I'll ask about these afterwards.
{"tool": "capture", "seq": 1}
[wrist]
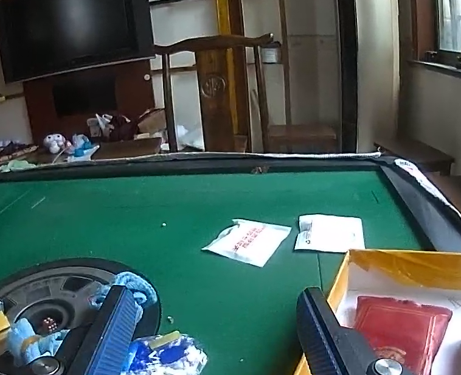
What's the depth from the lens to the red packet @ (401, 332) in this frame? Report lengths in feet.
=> Maybe 0.8 feet.
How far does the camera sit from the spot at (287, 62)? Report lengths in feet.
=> The depth is 7.3 feet.
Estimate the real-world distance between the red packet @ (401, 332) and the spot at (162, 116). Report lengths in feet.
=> 7.8 feet or so.
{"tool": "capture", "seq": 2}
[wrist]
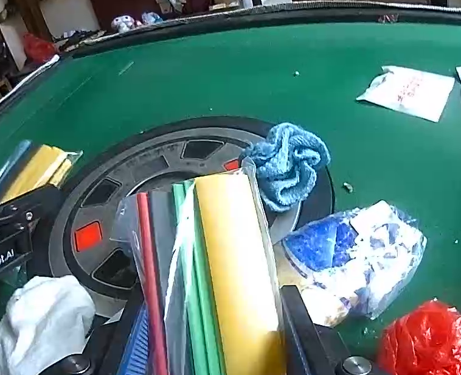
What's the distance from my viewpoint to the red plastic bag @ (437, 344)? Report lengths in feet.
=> It's about 0.4 feet away.
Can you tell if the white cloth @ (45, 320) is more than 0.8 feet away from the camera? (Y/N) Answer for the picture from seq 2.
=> N
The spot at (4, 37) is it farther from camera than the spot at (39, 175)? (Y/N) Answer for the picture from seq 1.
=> Y
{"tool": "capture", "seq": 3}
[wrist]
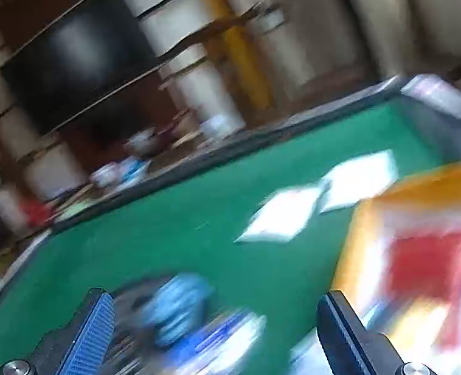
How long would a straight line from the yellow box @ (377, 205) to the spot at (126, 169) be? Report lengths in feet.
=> About 8.0 feet, straight-line.
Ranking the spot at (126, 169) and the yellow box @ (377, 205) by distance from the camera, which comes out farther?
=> Looks like the spot at (126, 169).
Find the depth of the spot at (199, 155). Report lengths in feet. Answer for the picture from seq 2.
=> I'd say 1.0 feet.
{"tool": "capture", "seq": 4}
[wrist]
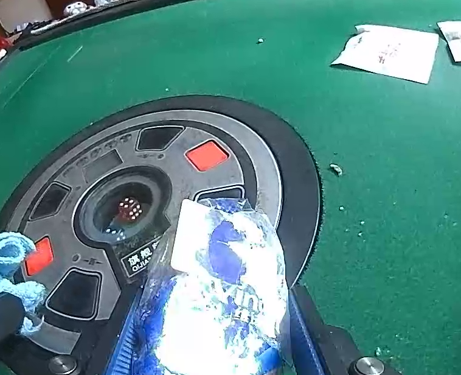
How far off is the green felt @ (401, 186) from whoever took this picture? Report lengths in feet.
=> Looks like 0.6 feet.
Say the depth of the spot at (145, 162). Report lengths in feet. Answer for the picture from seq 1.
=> Looks like 2.4 feet.
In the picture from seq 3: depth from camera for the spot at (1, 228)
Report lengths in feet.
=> 6.5 feet, roughly.
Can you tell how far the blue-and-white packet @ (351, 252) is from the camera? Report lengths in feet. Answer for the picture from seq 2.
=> It's roughly 0.6 feet from the lens.
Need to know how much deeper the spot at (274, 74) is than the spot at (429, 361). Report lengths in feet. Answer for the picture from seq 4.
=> 0.5 feet.
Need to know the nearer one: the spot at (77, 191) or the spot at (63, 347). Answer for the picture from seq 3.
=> The spot at (63, 347), it seems.
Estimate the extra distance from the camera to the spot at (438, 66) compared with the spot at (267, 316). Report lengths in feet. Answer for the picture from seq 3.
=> My estimate is 3.8 feet.
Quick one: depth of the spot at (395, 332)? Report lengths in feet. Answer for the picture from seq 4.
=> 0.4 feet or so.
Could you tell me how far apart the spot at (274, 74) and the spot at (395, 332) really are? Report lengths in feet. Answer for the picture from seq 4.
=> ~0.7 feet
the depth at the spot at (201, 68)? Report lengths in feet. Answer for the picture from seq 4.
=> About 1.0 feet from the camera.
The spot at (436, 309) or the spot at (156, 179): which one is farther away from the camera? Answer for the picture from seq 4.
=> The spot at (156, 179), by depth.
